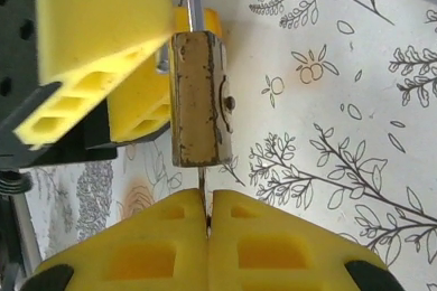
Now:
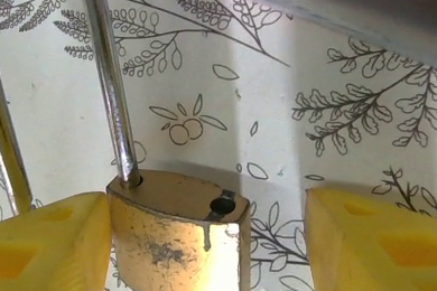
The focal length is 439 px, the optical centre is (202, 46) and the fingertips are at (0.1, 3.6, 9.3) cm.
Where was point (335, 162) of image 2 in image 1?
[417, 113]
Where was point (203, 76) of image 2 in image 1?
[329, 30]
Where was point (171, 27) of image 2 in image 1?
out of view
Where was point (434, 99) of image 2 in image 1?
out of view
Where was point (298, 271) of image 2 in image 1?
[370, 203]
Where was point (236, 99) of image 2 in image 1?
[349, 50]
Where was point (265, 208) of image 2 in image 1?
[354, 144]
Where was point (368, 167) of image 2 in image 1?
out of view
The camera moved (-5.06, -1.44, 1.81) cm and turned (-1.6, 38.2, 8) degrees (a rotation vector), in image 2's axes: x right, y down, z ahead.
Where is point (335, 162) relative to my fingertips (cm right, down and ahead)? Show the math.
In image 1: (417, 113)
Lens distortion: small
With the camera's turn undone = (417, 113) rotated by (1.6, -38.2, -8) degrees = (114, 87)
Disparity in x = 114 - 335 = -221 px
Pixels from centre = 114 - 202 = -88 px
Depth = (focal length × move right - pixels from centre × move ahead) / disparity = (439 × (-5.06) - (-88) × 1.81) / (-221) = (-2221.34 - (-159.28)) / (-221) = -2062.06 / (-221) = 9.3 cm
Right of the camera = (x - centre x) × depth / focal length = (335 - 202) × 9.3 / 439 = 2.8 cm
Down from the camera = (y - centre y) × depth / focal length = (162 - 46) × 9.3 / 439 = 2.5 cm
From the fingertips = (right, down, depth) - fingertips = (2.8, 2.5, 9.3) - (0.1, 3.6, 9.3) = (2.7, -1.1, 0.0) cm
Between the fingers? maybe
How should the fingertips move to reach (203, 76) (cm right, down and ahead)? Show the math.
In image 1: (329, 30)
Lens distortion: small
With the camera's turn undone = (329, 30) rotated by (1.6, -38.2, -8) degrees = (20, 20)
Disparity in x = 20 - 203 = -183 px
Pixels from centre = 20 - 202 = -182 px
Depth = (focal length × move right - pixels from centre × move ahead) / disparity = (439 × (-5.06) - (-182) × 1.81) / (-183) = (-2221.34 - (-329.42)) / (-183) = -1891.92 / (-183) = 10.3 cm
Right of the camera = (x - centre x) × depth / focal length = (203 - 202) × 10.3 / 439 = 0.0 cm
Down from the camera = (y - centre y) × depth / focal length = (76 - 46) × 10.3 / 439 = 0.7 cm
From the fingertips = (right, down, depth) - fingertips = (0.0, 0.7, 10.3) - (0.1, 3.6, 9.3) = (-0.1, -2.9, 1.0) cm
Between the fingers? no
